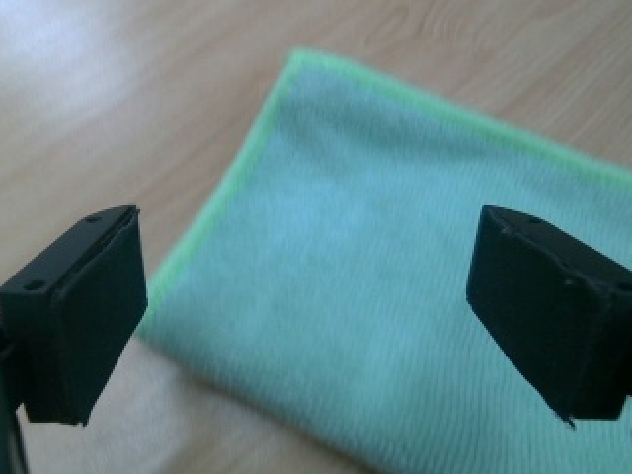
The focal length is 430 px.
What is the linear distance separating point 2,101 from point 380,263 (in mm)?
173

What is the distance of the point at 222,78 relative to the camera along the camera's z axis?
18.9cm

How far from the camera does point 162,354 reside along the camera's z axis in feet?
0.44

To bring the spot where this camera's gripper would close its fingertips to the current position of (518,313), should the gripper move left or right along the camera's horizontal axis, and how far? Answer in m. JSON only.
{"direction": "right", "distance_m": 0.039}

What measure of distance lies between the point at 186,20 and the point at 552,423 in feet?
0.72

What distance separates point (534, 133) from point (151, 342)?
17.3cm

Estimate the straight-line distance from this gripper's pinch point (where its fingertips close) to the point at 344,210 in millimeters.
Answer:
54

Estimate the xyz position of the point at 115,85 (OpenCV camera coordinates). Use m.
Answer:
(-0.089, -0.067, 0.182)

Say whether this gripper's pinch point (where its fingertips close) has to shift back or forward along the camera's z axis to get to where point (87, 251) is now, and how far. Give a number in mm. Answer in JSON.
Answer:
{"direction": "back", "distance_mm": 38}

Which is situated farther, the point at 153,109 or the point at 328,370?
the point at 153,109

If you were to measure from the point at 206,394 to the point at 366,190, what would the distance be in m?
0.09

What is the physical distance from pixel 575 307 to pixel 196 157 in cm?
13.8

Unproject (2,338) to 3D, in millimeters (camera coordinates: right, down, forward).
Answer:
(-50, 16, 64)

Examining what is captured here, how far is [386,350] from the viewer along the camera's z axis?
14.2cm

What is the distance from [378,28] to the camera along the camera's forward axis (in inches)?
8.25

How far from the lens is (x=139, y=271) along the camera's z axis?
91 millimetres

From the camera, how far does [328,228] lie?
6.28 inches

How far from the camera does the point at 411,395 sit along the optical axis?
0.447 ft

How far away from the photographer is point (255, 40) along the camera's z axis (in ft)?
0.66

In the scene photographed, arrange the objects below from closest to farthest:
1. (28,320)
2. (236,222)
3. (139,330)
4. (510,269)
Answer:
(28,320)
(510,269)
(139,330)
(236,222)

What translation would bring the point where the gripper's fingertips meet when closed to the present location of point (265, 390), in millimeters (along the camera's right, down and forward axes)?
(-16, 46, 21)

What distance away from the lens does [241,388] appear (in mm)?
132

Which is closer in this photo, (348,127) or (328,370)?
(328,370)

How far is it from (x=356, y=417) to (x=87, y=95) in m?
0.17

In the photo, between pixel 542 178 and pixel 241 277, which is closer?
pixel 241 277

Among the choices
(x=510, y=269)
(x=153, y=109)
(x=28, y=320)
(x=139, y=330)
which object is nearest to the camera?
(x=28, y=320)

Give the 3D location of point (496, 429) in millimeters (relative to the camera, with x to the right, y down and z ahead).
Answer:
(54, 58, 134)
